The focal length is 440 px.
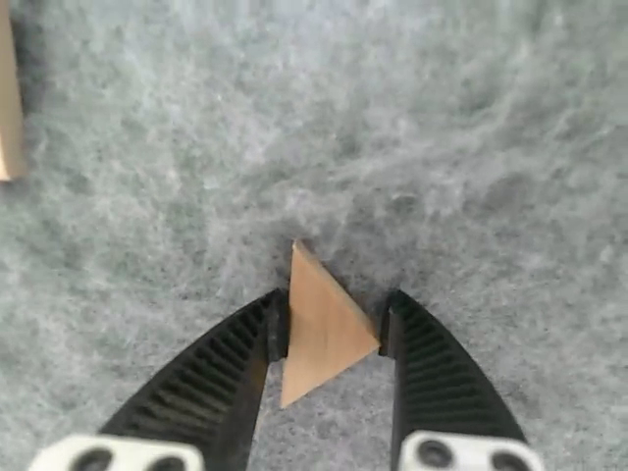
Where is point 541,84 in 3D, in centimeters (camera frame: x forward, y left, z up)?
(9.8, -5.1, 3.2)

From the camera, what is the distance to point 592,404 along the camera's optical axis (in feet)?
0.435

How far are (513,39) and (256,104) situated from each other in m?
0.057

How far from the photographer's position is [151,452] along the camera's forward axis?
71mm

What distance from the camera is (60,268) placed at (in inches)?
4.53

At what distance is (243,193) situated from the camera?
0.353ft

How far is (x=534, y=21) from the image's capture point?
94 mm

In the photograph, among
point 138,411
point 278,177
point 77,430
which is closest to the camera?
point 138,411

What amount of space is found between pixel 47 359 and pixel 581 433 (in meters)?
0.160

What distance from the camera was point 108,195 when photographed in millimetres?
108

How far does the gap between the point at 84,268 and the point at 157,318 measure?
2.2cm

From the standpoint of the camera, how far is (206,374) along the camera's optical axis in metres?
0.092

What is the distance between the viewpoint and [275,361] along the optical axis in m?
0.113

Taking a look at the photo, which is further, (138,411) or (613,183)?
(613,183)

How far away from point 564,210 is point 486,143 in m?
0.027

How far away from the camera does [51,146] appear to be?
10.3 centimetres

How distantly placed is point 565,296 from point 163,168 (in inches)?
4.24

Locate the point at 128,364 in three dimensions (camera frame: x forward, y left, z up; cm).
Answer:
(12.6, 5.1, -3.7)

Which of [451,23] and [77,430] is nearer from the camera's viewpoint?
[451,23]

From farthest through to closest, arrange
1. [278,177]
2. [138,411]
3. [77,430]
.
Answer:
[77,430]
[278,177]
[138,411]

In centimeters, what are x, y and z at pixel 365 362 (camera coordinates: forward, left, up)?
(12.7, -1.6, -3.7)

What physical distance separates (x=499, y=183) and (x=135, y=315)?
0.324 feet

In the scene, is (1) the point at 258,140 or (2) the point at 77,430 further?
(2) the point at 77,430
